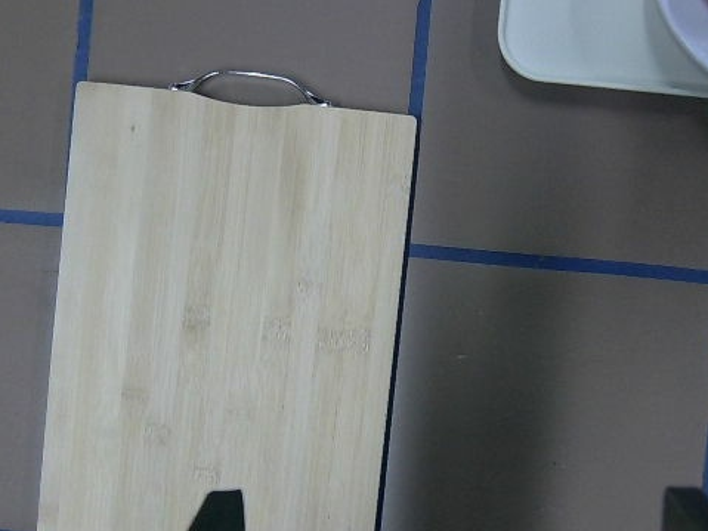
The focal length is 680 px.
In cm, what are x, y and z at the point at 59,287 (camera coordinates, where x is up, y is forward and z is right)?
(-1.6, 50.6, -21.1)

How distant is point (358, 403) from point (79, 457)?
20.7 cm

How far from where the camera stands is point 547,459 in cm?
49.5

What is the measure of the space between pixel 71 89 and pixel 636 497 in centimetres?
50.7

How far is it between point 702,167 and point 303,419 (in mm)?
341

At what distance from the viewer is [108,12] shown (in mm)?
502

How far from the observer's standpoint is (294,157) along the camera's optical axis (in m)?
0.490

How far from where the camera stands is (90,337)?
0.506 metres

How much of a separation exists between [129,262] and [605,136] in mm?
354

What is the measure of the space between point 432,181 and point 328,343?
139 mm

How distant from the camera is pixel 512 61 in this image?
0.474 meters

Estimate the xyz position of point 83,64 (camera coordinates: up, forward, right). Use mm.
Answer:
(145, 505, -195)

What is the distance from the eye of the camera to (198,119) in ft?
1.618

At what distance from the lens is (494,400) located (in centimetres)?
49.6

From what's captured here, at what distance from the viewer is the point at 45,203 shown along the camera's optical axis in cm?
51.1

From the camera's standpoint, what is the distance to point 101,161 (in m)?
0.499

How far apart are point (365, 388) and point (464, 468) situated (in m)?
0.095

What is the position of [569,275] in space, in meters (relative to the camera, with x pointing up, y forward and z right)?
(-0.008, 0.488, 0.157)
